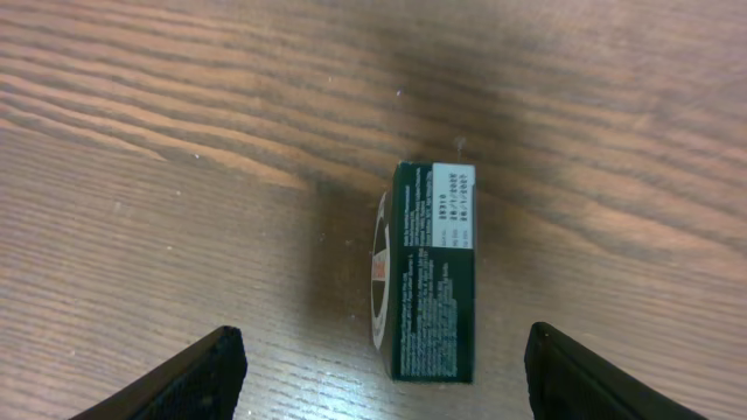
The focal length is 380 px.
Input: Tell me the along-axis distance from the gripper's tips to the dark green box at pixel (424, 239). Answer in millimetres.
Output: 22 mm
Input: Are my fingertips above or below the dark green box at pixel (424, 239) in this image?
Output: below
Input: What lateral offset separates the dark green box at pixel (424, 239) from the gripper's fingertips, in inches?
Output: 0.6 in to the right
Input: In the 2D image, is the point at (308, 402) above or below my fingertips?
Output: below
